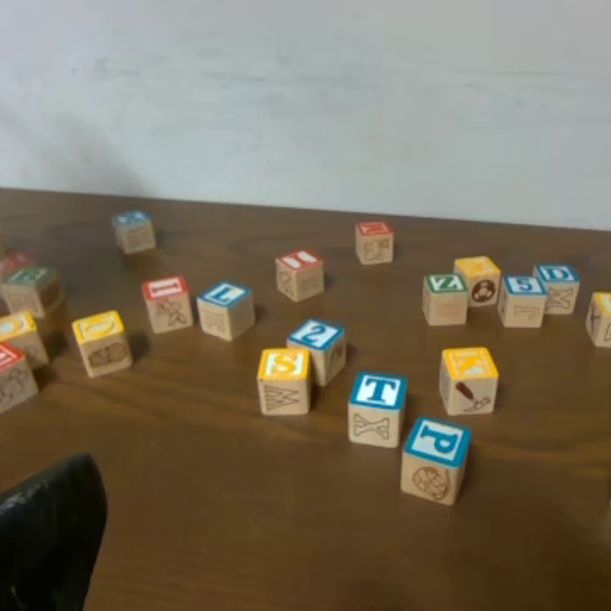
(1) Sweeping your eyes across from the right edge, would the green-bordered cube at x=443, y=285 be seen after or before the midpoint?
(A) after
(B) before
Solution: (B) before
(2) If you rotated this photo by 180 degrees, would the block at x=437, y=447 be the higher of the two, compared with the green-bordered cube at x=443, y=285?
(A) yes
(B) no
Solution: (A) yes
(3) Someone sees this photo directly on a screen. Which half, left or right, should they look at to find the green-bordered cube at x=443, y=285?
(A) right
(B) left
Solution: (A) right
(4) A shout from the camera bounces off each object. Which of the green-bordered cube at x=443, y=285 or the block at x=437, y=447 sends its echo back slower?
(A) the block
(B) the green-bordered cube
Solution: (B) the green-bordered cube
